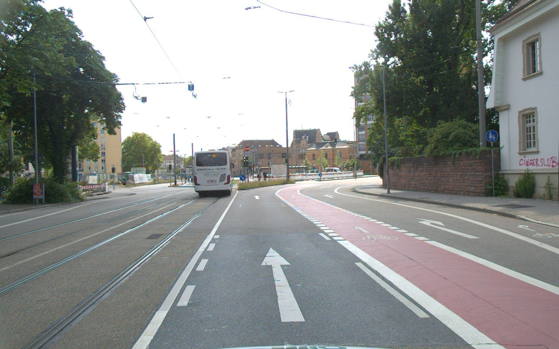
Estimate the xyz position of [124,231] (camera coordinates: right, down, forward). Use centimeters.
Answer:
(-463, 166, 1360)

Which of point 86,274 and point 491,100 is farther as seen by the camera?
point 491,100

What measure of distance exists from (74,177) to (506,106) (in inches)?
1192

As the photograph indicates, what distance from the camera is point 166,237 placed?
464 inches

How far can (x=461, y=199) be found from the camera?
22.3 meters

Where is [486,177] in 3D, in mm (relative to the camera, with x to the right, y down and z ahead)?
(10375, 292, 24032)

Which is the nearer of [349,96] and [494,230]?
[494,230]

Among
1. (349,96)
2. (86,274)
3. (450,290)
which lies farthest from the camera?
(349,96)

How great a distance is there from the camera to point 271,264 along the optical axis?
7861mm

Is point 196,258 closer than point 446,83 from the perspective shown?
Yes

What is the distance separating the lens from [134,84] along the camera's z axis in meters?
24.9

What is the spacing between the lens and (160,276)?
7114 millimetres

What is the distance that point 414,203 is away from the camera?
2242 centimetres

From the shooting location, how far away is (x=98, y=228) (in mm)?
14636

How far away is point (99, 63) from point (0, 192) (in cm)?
1391

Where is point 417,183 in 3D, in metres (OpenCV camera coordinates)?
(9.53, 0.78, 33.68)

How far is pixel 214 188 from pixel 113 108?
29.8ft

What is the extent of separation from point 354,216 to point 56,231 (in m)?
9.60

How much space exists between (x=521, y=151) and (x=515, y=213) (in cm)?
778

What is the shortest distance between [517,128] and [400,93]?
1517 centimetres

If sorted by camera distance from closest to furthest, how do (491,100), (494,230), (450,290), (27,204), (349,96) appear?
(450,290), (494,230), (491,100), (27,204), (349,96)

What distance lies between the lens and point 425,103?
35627mm

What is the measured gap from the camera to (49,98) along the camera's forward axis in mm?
31734
